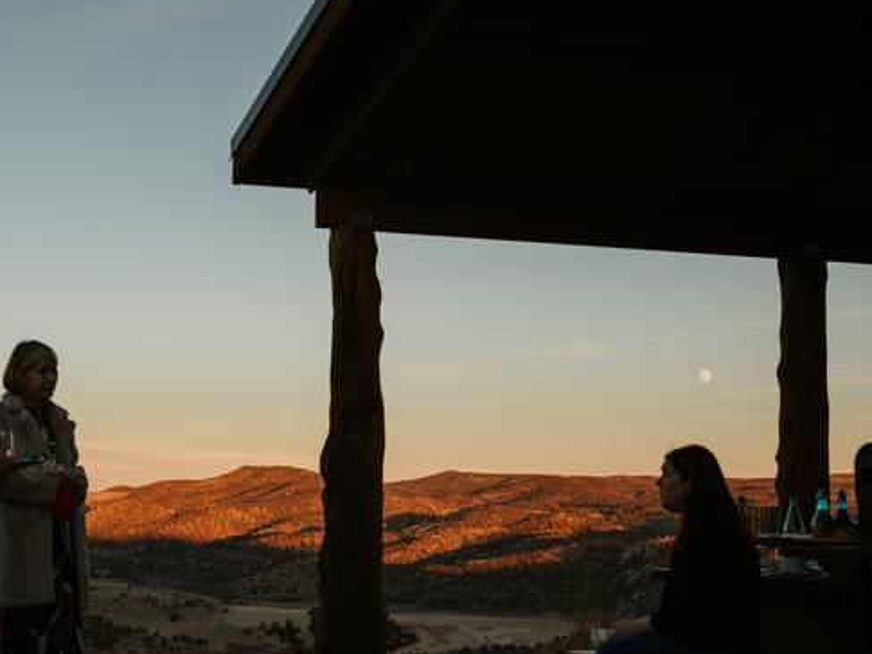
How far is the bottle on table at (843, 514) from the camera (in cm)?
612.1
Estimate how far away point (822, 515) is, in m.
6.125
